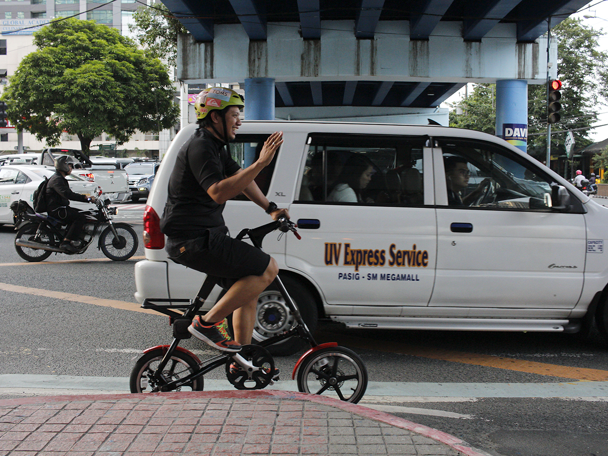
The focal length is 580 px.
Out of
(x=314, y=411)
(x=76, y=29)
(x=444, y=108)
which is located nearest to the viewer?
(x=314, y=411)

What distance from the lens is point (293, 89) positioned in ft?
81.7

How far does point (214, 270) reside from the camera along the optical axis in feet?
10.6

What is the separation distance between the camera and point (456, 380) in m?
4.20

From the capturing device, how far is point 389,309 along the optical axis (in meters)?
4.60

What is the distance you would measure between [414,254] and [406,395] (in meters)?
1.13

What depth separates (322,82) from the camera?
22.3 m

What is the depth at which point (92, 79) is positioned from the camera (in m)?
34.3

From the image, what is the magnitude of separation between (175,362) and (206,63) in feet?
48.9

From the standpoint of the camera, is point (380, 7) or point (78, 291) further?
point (380, 7)

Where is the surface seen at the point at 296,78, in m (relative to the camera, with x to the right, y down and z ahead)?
(-0.20, -4.31, 16.77)

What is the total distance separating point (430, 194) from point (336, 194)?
75cm

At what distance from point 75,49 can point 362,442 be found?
3940cm

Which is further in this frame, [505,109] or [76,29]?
[76,29]

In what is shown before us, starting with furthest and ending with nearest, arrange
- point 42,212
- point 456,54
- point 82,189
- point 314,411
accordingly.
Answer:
point 456,54 → point 82,189 → point 42,212 → point 314,411

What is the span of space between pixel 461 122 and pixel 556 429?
49377mm

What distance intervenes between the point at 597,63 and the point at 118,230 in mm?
48445

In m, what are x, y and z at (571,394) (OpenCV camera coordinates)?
(1.81, 1.13, 3.93)

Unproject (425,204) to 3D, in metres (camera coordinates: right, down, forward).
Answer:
(0.97, -0.19, 4.59)

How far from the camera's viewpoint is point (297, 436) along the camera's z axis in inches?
106

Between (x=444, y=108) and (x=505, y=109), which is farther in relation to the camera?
(x=444, y=108)

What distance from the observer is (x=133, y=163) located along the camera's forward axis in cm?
2752

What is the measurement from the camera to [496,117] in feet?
57.1
